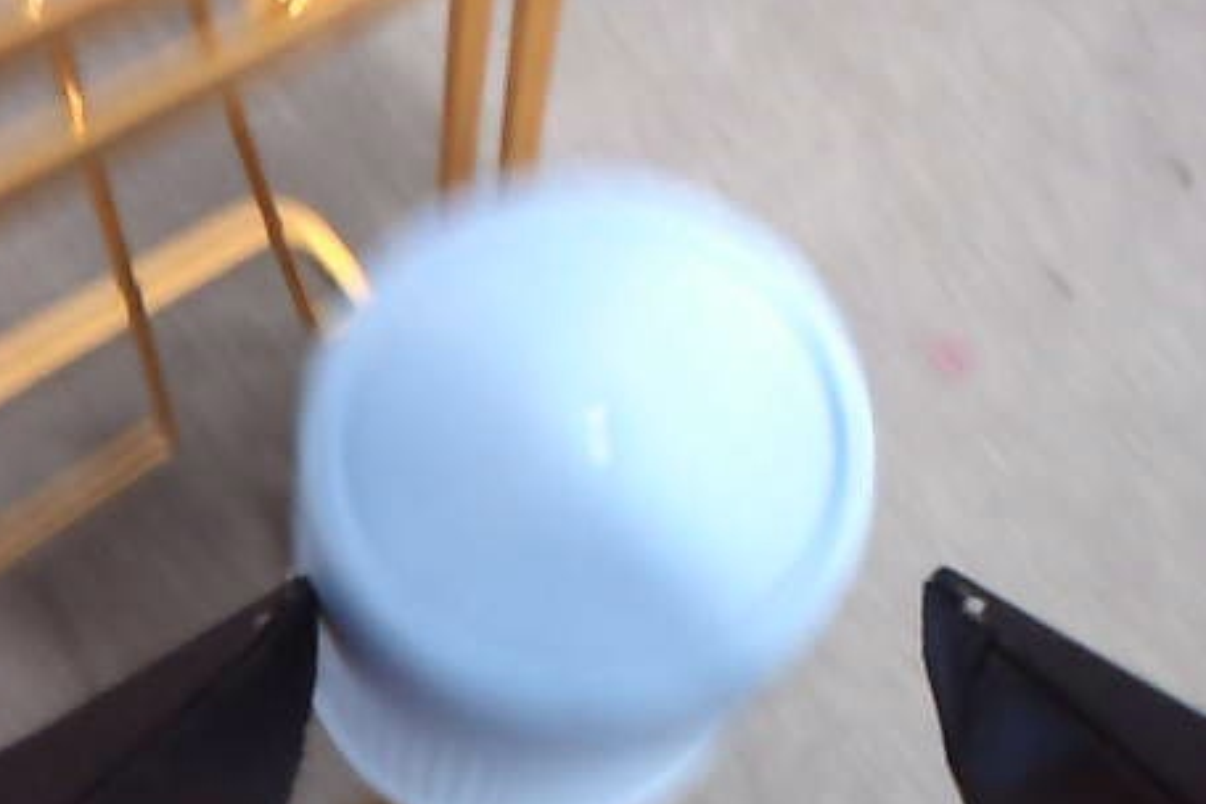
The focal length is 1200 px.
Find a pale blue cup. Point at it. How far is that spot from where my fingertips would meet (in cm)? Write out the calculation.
Where the fingertips would meet: pixel (621, 614), depth ≈ 13.3 cm
Pale blue cup: pixel (588, 421), depth ≈ 11.8 cm
Ahead = object depth - fingertip depth = 11.8 - 13.3 = -1.5 cm
Right of the fingertips ≈ -0.3 cm
Down from the fingertips ≈ -2.2 cm
Distance = √(ahead² + right² + down²) = √((-1.5)² + (-0.3)² + (-2.2)²) = 2.7 cm
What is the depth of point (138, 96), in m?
0.10
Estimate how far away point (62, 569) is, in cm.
24.8
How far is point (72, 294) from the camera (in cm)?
27.0
